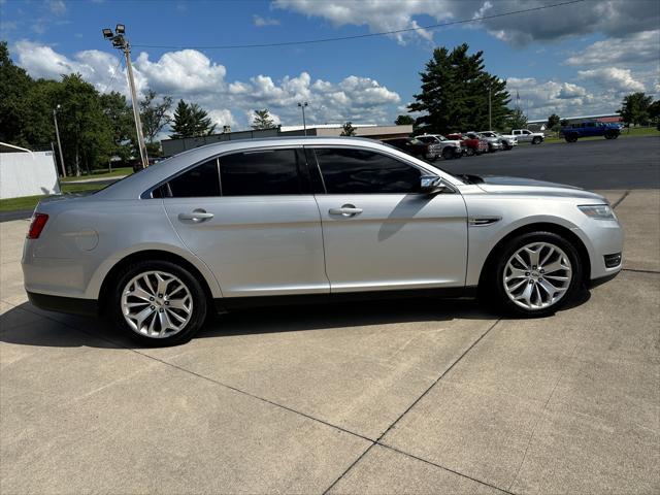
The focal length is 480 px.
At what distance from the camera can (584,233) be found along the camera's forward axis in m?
3.91

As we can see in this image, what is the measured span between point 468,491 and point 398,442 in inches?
17.6

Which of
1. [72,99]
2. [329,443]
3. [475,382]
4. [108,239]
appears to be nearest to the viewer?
[329,443]

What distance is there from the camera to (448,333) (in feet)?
12.4

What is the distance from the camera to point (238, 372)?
3.36 m

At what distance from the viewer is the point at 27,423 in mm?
2896

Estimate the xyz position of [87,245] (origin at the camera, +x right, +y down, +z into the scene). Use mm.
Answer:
(-1875, -12, 3697)

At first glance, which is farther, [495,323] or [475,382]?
[495,323]

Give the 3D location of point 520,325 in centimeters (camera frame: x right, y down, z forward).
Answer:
(154, 63, 387)

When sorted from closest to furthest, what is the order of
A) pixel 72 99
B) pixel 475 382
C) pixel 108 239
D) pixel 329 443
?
pixel 329 443 → pixel 475 382 → pixel 108 239 → pixel 72 99

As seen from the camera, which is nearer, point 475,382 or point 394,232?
point 475,382

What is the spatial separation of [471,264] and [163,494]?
2.73 metres

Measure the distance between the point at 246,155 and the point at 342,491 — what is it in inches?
103

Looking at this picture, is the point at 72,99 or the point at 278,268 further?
the point at 72,99

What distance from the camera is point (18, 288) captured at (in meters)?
6.09

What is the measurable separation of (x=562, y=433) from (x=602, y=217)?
2240mm

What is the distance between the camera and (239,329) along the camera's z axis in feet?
13.7

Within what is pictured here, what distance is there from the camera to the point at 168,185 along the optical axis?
3.78 metres

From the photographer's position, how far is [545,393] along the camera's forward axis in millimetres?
2838

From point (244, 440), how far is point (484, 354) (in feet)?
5.79

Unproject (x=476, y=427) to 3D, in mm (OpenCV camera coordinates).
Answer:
(785, 962, 2559)

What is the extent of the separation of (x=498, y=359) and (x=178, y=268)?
8.04ft

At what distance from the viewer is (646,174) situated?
531 inches
